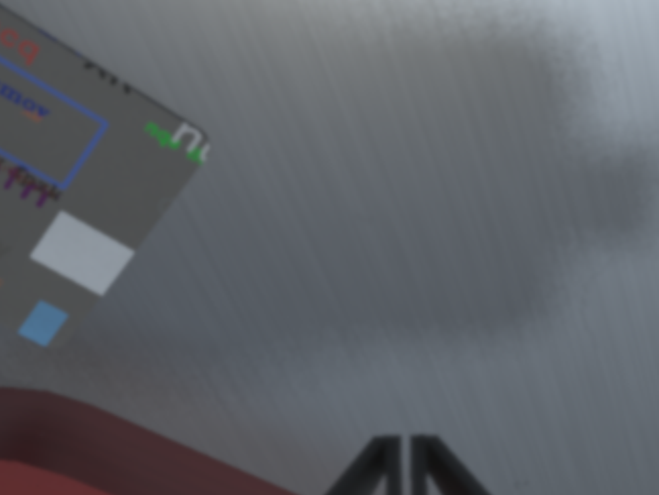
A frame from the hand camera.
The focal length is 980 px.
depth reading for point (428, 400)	18 cm
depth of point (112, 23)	14 cm
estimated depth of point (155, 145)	15 cm
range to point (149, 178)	15 cm
